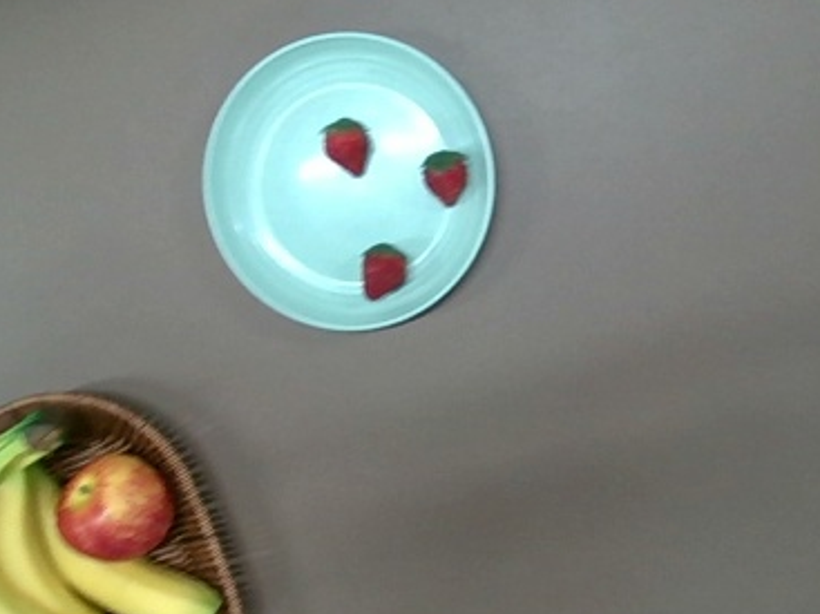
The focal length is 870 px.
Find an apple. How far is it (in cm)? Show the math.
Location: (115, 510)
Opposite edges: (77, 547), (154, 470)
Span in pixels = sqrt((154 - 77)^2 + (547 - 470)^2) = 109 px
Real span: about 7.2 cm
Depth = focal length * real span / span in pixels = 870 * 7.2 / 109 = 57.5 cm
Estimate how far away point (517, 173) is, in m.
0.590
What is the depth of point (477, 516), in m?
0.627
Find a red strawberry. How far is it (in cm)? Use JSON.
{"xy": [349, 144], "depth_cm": 57.4}
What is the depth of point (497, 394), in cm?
61.2
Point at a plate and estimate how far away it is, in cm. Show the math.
Location: (293, 222)
Opposite edges: (349, 34), (349, 329)
Span in pixels = 329 - 34 = 295 px
Real span: about 19.7 cm
Depth = focal length * real span / span in pixels = 870 * 19.7 / 295 = 58.1 cm
